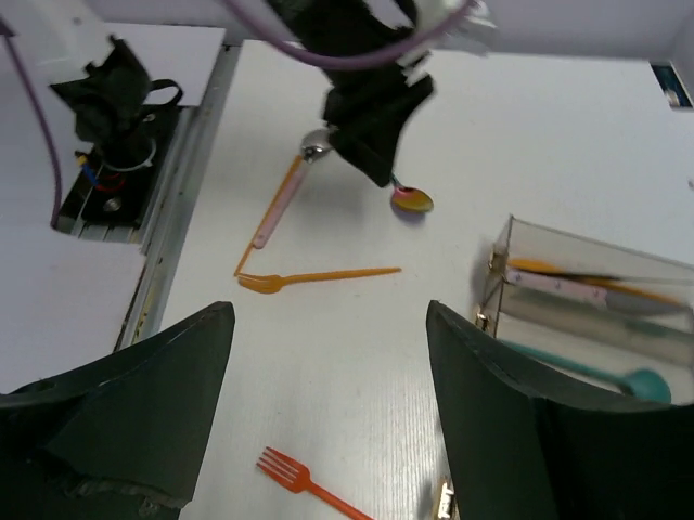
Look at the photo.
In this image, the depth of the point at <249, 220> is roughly 20.0 in.
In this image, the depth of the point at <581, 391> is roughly 3.0 in.
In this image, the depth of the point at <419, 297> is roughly 18.2 in.
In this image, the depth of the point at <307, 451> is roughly 15.0 in.
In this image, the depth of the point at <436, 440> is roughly 15.3 in.
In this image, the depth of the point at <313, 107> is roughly 23.9 in.
